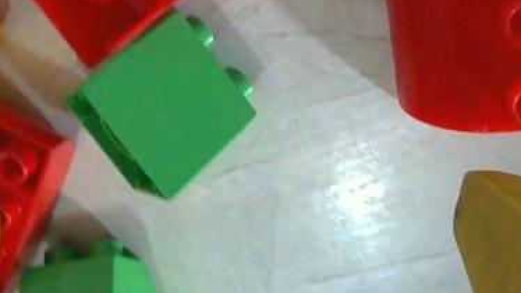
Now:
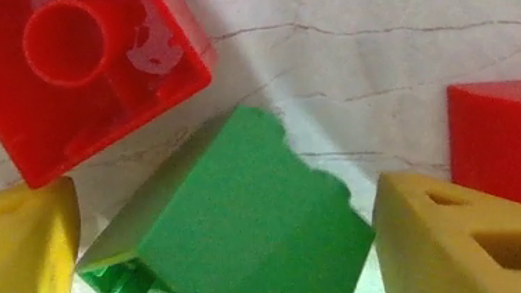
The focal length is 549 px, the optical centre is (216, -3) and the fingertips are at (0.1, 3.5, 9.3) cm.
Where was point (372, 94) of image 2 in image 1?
out of view
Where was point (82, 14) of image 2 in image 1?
out of view
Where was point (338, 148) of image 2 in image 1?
[303, 28]
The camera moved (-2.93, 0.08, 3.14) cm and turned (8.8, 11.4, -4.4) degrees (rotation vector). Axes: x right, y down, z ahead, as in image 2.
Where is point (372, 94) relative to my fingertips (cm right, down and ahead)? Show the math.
In image 1: out of view, so can't triangulate
Estimated depth ≈ 9.9 cm
Right of the camera = (x − centre x) × depth / focal length = (372 − 216) × 9.9 / 549 = 2.8 cm
Down from the camera = (y − centre y) × depth / focal length = (94 − (-3)) × 9.9 / 549 = 1.7 cm
Offset = (right, down, depth) − fingertips = (2.8, 1.7, 9.9) − (0.1, 3.5, 9.3) = (2.7, -1.8, 0.6) cm
If I closed now, would that point be between the fingertips? maybe
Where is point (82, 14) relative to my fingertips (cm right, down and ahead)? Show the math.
In image 1: out of view, so can't triangulate
Estimated depth ≈ 8.7 cm
Right of the camera = (x − centre x) × depth / focal length = (82 − 216) × 8.7 / 549 = -2.1 cm
Down from the camera = (y − centre y) × depth / focal length = (14 − (-3)) × 8.7 / 549 = 0.3 cm
Offset = (right, down, depth) − fingertips = (-2.1, 0.3, 8.7) − (0.1, 3.5, 9.3) = (-2.2, -3.2, -0.6) cm
If I closed now, would that point be between the fingertips? no
